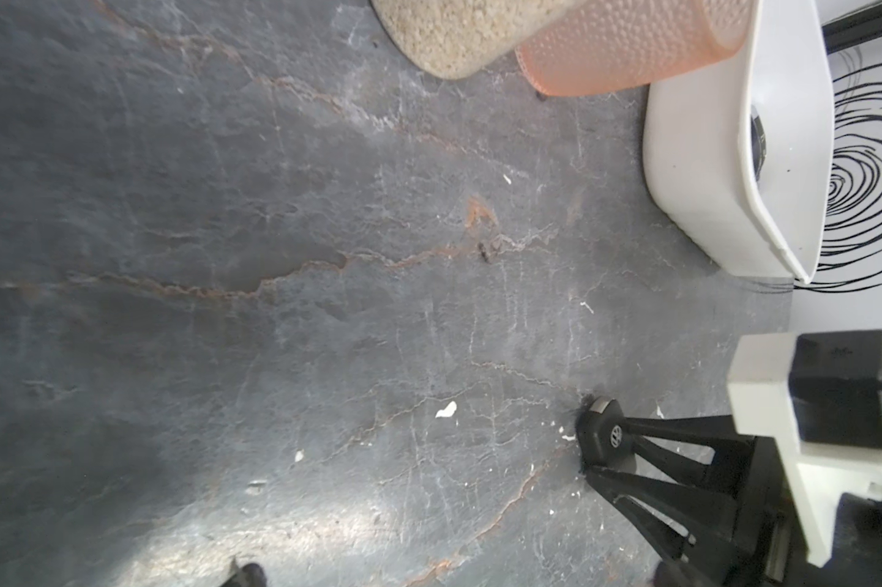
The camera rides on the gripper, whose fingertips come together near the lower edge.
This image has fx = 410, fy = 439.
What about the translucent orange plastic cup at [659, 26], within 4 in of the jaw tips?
no
